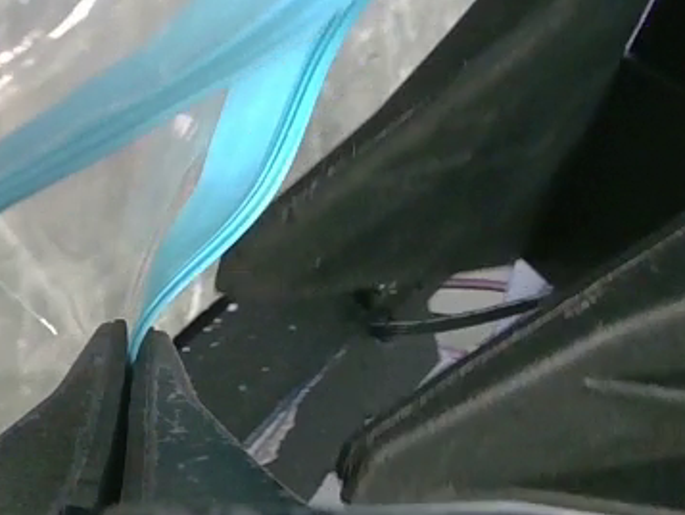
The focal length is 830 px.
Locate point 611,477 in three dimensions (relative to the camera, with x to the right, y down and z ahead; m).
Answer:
(0.041, 0.035, 0.143)

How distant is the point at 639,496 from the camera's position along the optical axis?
0.142 m

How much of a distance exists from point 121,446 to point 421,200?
0.290ft

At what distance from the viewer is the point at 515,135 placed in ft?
0.554

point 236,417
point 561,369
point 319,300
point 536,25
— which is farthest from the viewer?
point 319,300

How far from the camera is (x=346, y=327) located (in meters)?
0.416

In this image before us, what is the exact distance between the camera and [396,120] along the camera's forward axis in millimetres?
153

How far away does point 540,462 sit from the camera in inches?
5.30

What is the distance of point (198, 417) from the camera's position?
0.098 metres

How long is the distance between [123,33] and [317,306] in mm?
162

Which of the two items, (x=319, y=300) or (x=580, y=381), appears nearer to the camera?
(x=580, y=381)

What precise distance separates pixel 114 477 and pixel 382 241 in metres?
0.090

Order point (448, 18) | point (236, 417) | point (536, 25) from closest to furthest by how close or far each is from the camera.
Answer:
point (536, 25) → point (236, 417) → point (448, 18)

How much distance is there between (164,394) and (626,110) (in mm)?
115

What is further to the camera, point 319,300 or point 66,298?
point 319,300

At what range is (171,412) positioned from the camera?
0.099m

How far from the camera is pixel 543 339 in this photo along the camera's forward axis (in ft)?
0.395

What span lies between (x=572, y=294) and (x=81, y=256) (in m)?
0.207

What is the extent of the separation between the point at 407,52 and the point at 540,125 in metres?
0.288

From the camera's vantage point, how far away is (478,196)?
175 mm

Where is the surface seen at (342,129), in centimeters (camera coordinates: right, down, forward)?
(-0.1, -6.1, 40.7)

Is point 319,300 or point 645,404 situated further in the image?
point 319,300

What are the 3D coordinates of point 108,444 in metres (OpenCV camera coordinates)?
(-0.026, 0.021, 0.090)
